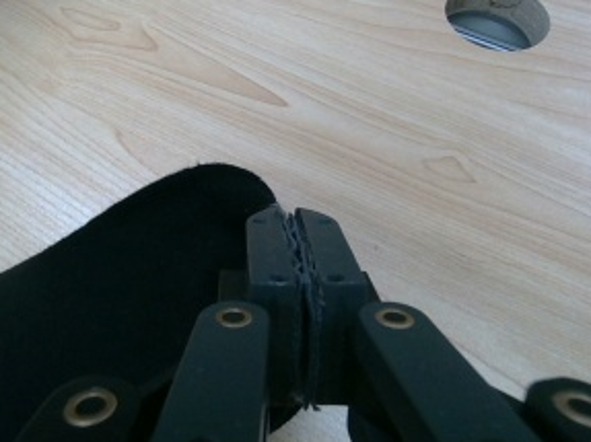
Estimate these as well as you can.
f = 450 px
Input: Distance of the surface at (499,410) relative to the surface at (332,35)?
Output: 19.9 centimetres
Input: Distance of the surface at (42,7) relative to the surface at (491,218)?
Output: 23.8 centimetres
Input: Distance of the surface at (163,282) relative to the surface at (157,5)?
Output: 16.1 centimetres
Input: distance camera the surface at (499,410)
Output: 5.5 centimetres
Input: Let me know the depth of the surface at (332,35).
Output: 21.9 centimetres
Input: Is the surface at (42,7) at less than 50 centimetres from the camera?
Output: yes
